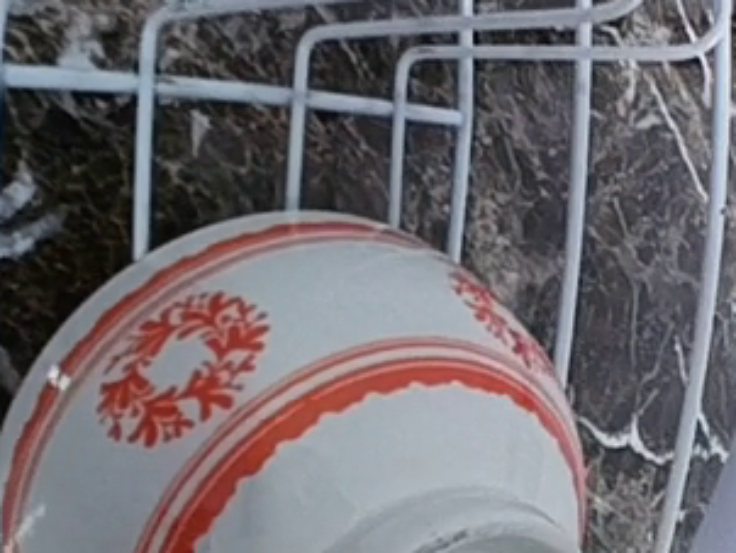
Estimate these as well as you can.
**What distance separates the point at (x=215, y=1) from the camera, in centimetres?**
16.7 cm.

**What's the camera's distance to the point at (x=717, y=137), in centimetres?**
About 34.5 cm from the camera.

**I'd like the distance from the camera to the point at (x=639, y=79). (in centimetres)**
I'd say 29.4 cm.

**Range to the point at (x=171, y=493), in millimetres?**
About 100 mm.

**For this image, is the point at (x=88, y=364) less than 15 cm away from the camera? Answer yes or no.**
yes

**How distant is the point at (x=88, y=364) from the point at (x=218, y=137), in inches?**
Around 2.9 in, point to point.

